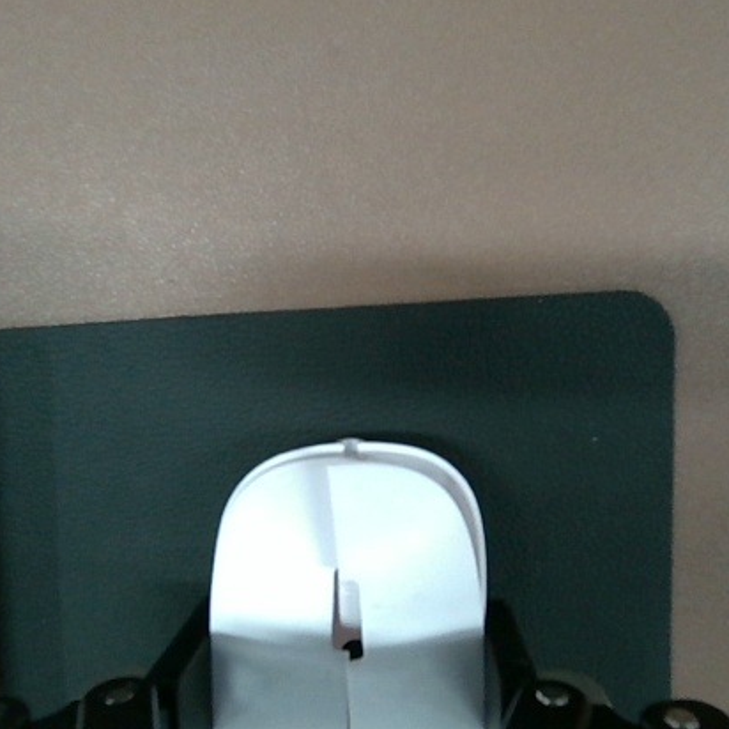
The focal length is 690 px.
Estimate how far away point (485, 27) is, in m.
0.14
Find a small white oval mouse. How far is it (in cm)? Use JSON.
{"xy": [349, 583], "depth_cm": 13.1}
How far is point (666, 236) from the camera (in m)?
0.15
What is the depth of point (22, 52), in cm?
14.3
